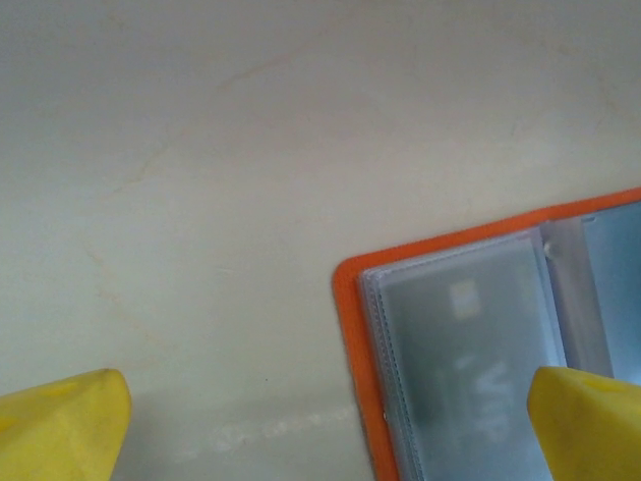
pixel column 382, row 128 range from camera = 5 inches
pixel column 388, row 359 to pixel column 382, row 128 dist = 3 inches
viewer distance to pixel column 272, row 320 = 5 inches
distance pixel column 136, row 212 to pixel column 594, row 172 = 6 inches
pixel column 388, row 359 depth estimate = 5 inches
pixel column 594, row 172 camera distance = 6 inches
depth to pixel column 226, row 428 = 5 inches
